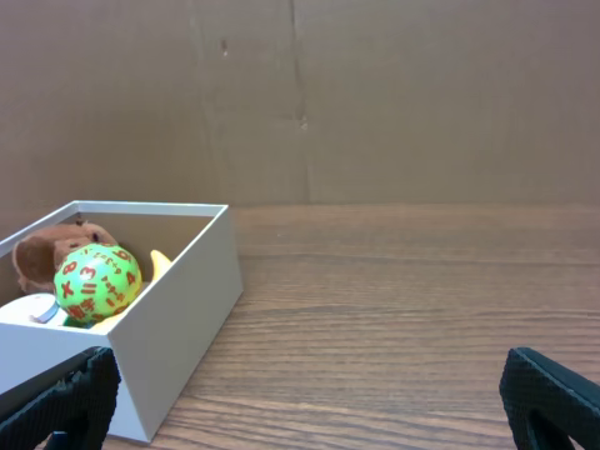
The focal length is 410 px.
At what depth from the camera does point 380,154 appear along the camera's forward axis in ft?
1.94

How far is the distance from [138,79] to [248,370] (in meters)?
0.46

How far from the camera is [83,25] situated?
1.877 feet

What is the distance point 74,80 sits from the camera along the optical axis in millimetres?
611

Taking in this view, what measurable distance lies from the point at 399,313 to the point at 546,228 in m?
0.27

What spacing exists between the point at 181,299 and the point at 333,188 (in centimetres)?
35.9

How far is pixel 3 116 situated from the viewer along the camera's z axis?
0.66 m

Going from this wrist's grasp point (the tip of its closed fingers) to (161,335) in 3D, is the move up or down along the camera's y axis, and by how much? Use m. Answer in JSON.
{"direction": "down", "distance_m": 0.045}

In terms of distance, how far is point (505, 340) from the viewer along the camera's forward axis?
34.7cm

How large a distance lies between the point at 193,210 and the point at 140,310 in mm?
158

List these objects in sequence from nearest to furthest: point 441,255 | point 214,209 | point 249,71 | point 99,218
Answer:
point 214,209 < point 99,218 < point 441,255 < point 249,71

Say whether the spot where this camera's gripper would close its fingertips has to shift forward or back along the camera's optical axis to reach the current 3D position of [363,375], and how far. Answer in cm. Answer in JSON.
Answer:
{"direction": "forward", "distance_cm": 23.1}

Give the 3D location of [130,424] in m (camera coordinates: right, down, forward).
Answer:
(-0.116, 0.136, 0.277)

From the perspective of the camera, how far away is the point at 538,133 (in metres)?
0.54

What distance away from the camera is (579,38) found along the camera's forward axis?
489 millimetres

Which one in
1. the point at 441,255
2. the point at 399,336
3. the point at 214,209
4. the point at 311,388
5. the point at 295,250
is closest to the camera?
the point at 311,388

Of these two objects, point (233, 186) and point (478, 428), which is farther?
point (233, 186)

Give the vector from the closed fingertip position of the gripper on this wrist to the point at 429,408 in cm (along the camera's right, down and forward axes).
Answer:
(9.4, 9.9, 19.8)

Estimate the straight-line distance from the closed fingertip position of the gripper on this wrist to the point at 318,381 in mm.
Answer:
248

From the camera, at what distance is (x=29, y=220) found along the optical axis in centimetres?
67.9

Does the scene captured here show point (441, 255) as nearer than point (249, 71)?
Yes

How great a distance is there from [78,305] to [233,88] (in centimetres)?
38.0

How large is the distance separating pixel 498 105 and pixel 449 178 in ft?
0.38

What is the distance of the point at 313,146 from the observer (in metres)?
0.60

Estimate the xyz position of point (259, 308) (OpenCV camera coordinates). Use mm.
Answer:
(-42, 85, 417)

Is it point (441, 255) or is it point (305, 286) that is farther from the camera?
point (441, 255)

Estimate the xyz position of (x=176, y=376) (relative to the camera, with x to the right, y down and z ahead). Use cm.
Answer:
(-9.6, 11.9, 31.7)
